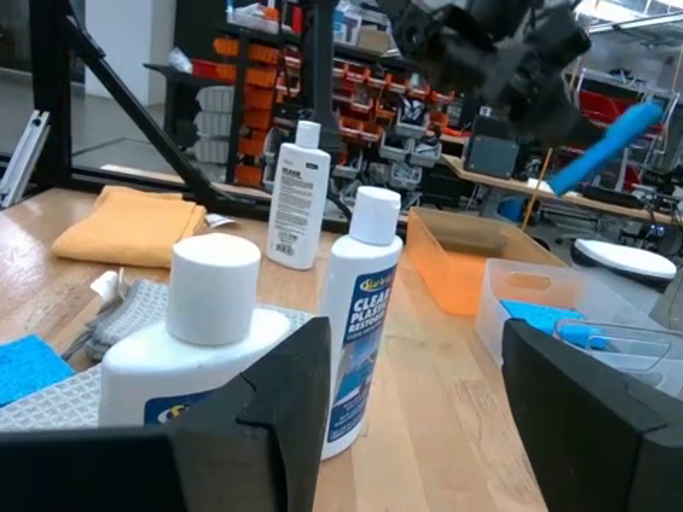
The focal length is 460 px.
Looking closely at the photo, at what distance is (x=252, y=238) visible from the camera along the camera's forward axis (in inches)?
26.02

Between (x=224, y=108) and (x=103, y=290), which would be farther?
(x=224, y=108)

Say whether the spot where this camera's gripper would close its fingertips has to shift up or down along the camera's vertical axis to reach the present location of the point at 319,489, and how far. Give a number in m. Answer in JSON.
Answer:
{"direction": "down", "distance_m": 0.124}

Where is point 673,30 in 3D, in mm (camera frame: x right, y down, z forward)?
(3224, -2193, 4207)

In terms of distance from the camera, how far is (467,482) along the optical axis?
304 millimetres

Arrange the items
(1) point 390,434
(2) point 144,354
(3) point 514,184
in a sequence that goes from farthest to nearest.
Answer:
1. (3) point 514,184
2. (1) point 390,434
3. (2) point 144,354

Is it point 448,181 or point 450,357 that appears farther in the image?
point 448,181

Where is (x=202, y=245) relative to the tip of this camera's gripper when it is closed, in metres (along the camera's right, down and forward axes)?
(-0.062, -0.023, 0.039)

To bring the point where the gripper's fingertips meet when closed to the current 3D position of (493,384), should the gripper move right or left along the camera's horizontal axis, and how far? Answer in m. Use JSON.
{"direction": "right", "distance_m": 0.123}

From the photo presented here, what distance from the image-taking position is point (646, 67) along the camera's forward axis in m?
4.369

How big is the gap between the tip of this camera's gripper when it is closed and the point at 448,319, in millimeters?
445

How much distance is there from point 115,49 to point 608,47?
4.637 m

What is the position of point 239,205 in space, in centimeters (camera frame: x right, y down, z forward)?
(-15.6, -7.8, 72.9)

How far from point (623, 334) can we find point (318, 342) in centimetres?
46.7

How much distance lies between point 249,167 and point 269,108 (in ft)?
1.208

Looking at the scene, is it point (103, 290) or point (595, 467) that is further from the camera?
point (103, 290)

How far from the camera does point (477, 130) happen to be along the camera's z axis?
7.490 feet

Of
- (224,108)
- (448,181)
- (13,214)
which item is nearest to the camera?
(13,214)

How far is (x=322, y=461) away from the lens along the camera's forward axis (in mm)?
302

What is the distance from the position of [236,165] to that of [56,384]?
2.591 metres

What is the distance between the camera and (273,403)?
0.066 meters

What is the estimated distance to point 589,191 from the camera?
7.820 ft

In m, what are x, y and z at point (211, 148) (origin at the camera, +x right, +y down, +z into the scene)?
(-0.790, -0.657, 2.886)

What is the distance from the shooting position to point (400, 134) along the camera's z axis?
2.315m

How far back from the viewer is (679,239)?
247.3 centimetres

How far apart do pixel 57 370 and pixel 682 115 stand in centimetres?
563.7

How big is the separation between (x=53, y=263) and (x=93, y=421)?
0.274 meters
